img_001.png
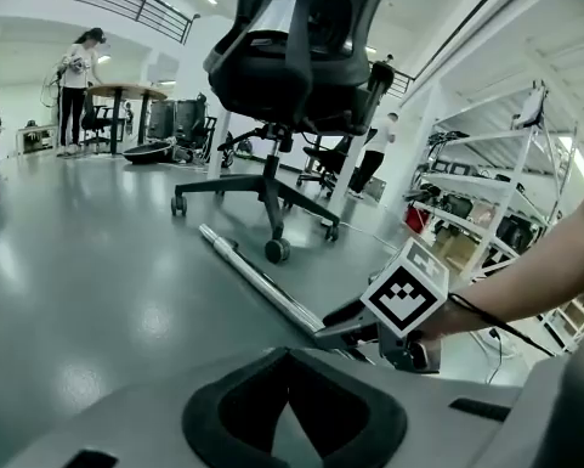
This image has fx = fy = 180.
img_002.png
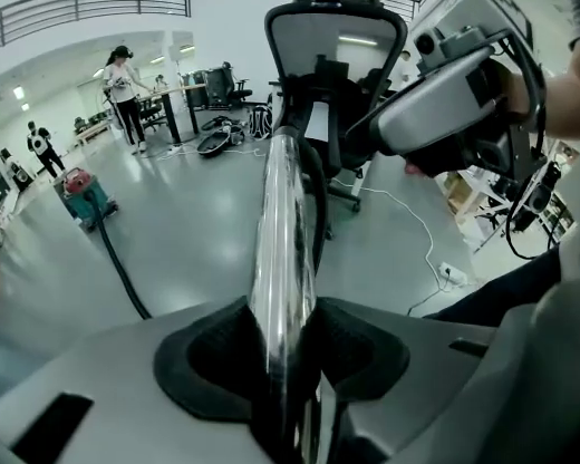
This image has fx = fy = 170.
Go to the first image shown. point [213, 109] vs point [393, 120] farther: point [213, 109]
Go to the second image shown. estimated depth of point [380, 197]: 4.5 feet
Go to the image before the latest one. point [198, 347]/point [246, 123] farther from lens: point [246, 123]
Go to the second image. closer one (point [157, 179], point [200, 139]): point [157, 179]
